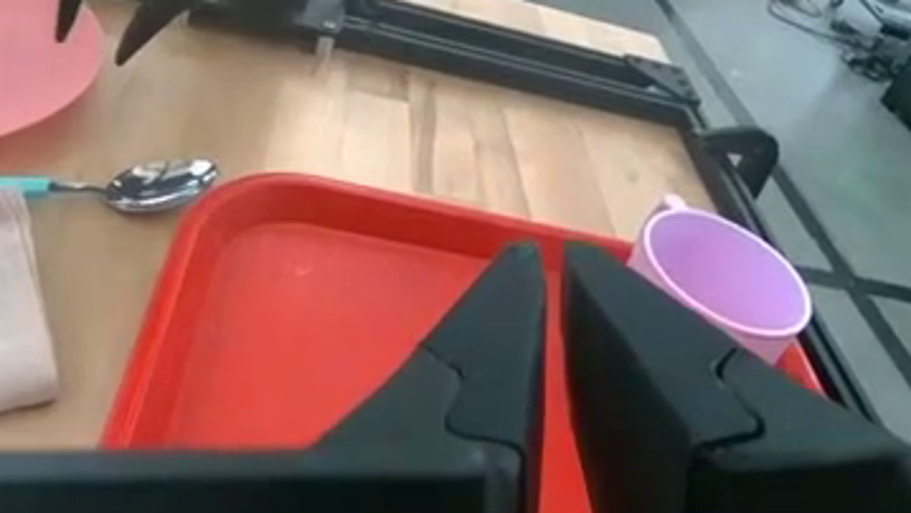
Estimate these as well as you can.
Which way must the camera pan, left or right, for the cup to arrive at the middle of the frame?
right

If you push the cup sideways from its right side, as seen from the camera, does it move away from the gripper or toward the gripper?
toward the gripper

